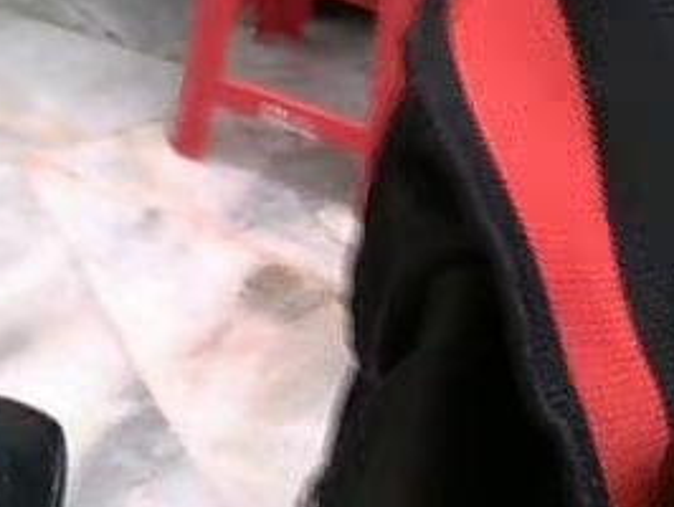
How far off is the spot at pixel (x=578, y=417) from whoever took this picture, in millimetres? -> Around 97 millimetres
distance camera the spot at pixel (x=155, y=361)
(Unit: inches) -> Around 43.7 inches
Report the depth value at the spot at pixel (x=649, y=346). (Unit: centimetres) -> Around 11.1 centimetres
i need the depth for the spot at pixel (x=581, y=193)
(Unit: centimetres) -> Around 11.8 centimetres
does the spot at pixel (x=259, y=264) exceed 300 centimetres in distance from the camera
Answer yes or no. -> No
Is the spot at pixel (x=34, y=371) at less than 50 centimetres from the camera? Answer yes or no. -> No
